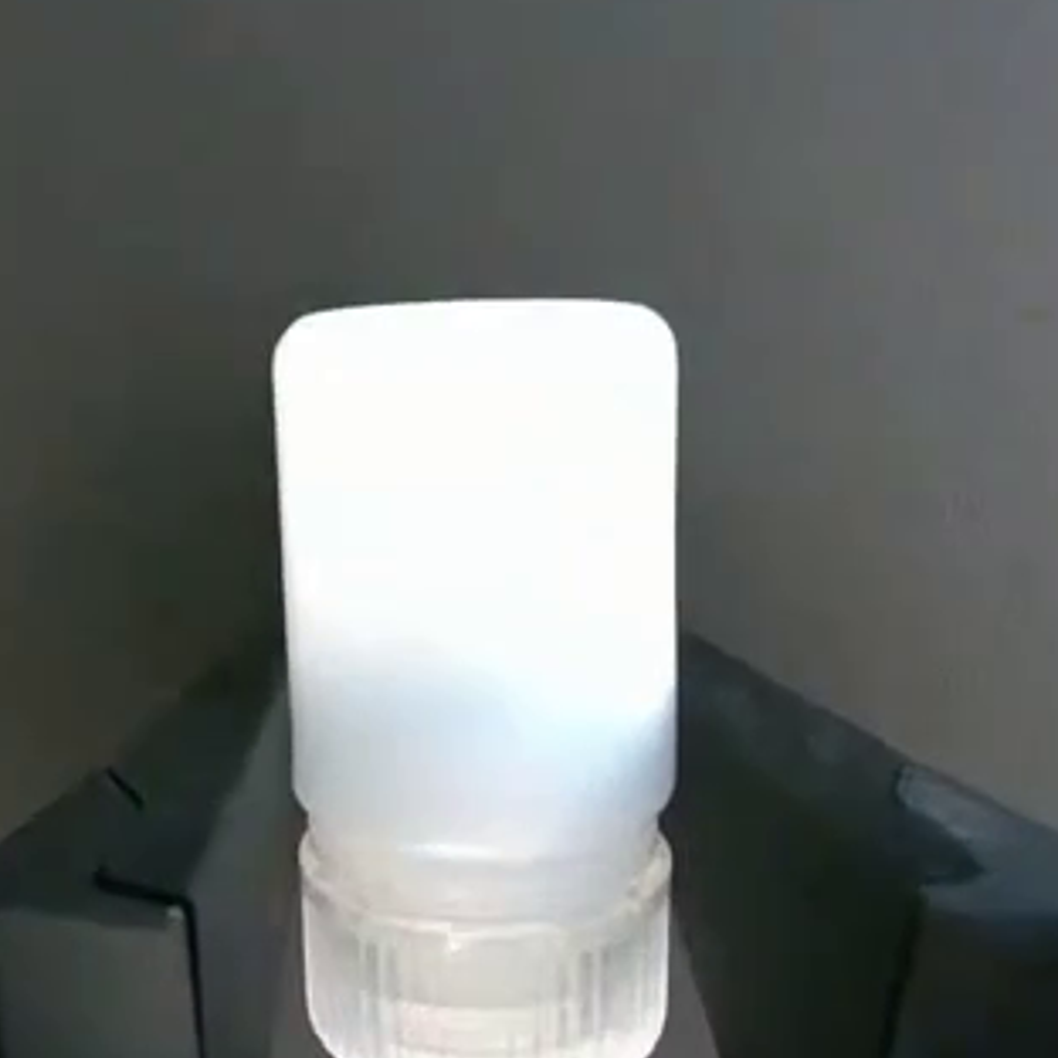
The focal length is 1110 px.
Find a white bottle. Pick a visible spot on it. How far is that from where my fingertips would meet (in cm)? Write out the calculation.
Where the fingertips would meet: at (500, 693), depth ≈ 10.9 cm
White bottle: at (476, 415), depth ≈ 8.0 cm
Forward = object depth - fingertip depth = 8.0 - 10.9 = -2.9 cm
Right of the fingertips ≈ -0.4 cm
Down from the fingertips ≈ -2.5 cm
Distance = √(forward² + right² + down²) = √((-2.9)² + (-0.4)² + (-2.5)²) = 3.8 cm
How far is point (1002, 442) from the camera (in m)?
0.117
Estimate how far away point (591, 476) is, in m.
0.081
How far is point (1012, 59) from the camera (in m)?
0.115
